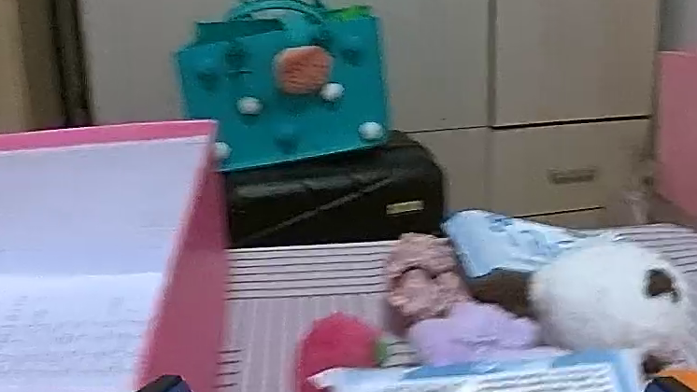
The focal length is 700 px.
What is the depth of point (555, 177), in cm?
135.6
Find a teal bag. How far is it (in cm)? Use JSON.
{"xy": [290, 75], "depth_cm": 95.5}
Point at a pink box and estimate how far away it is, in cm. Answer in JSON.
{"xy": [20, 277], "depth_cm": 44.0}
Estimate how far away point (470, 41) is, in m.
1.206
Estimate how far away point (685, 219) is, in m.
1.201
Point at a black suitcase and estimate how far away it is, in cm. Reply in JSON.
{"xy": [373, 193], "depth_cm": 103.1}
